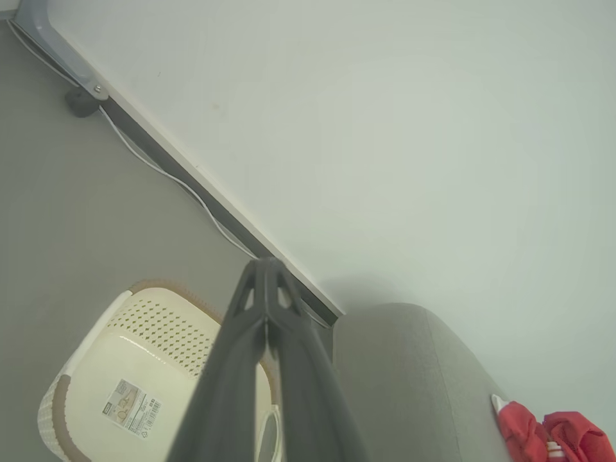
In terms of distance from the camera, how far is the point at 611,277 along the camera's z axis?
0.785 metres

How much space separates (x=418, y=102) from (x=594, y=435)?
61.0cm

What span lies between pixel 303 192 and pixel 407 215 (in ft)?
0.799

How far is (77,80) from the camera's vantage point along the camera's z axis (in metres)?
0.572

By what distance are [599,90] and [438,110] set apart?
0.850ft

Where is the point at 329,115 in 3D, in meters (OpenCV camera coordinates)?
(0.042, -0.229, 0.632)

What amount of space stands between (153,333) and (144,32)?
0.561 meters

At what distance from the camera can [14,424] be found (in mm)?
311

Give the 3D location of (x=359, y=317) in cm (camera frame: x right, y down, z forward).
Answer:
(12.5, 21.5, 77.6)

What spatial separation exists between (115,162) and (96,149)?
42mm

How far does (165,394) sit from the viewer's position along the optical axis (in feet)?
1.541

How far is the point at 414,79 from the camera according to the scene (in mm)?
582

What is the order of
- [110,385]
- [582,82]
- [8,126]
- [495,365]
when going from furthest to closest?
[495,365] > [582,82] > [8,126] > [110,385]

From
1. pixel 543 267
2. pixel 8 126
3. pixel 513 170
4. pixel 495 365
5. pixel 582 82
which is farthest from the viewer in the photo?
pixel 495 365

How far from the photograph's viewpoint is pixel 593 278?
2.603 ft

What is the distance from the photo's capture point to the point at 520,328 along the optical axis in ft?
3.030

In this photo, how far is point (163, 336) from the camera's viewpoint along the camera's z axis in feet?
1.565

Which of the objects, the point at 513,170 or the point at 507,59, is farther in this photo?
the point at 513,170

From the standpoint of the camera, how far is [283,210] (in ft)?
2.564

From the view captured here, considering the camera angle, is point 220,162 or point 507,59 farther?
point 220,162

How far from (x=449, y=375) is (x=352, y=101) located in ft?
1.792

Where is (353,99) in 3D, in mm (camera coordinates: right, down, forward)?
(85, -249, 612)

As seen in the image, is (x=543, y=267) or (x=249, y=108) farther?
(x=543, y=267)
